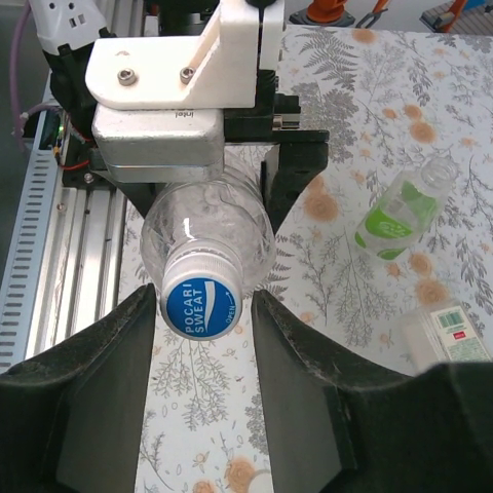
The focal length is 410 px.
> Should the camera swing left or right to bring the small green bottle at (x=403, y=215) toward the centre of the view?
right
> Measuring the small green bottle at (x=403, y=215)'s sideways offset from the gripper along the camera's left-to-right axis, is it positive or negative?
positive
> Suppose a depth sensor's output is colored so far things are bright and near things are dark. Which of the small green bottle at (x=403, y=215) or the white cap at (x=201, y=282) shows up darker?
the white cap
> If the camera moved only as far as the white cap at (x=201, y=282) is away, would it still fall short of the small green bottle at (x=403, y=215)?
yes
